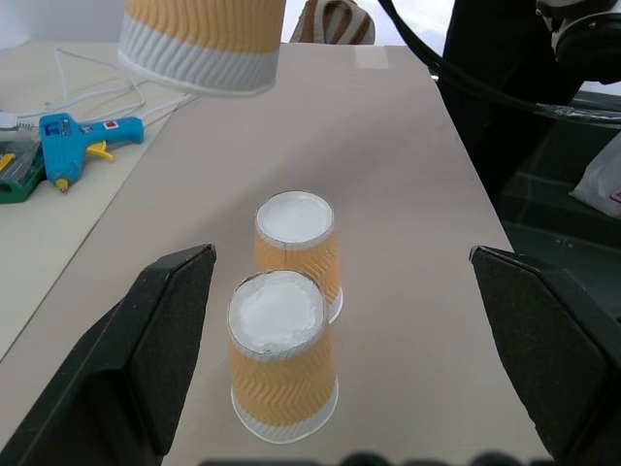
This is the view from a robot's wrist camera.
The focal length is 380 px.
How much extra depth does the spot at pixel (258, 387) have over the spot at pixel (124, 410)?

4.9in.

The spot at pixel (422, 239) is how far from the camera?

13.6in.

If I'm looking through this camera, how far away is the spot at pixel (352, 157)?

17.7in.

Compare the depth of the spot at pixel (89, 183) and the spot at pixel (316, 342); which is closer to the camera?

The spot at pixel (316, 342).

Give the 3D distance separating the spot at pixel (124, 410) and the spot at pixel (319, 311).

5.1in.

